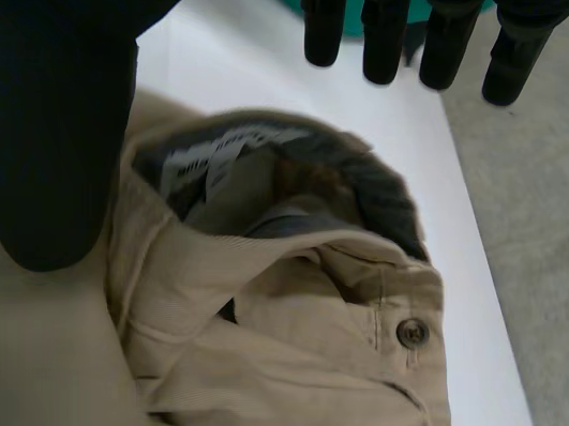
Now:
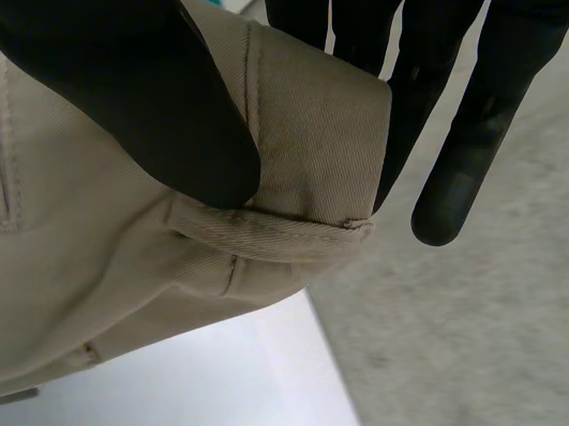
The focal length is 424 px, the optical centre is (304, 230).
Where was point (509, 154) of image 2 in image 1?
out of view
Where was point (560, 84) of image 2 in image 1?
out of view
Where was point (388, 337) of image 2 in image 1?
out of view
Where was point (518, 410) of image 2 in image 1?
out of view
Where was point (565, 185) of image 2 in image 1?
out of view
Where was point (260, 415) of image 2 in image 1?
out of view
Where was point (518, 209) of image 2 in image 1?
out of view
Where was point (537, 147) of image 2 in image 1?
out of view
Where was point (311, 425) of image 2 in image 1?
out of view
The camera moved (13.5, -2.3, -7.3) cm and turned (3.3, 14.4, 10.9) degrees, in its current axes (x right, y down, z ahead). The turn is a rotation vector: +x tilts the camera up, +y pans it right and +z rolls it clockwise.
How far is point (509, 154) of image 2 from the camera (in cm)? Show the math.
In image 1: out of view, so can't triangulate
Depth ≈ 59.7 cm
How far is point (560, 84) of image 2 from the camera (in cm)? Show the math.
In image 1: out of view, so can't triangulate
Depth ≈ 57.1 cm
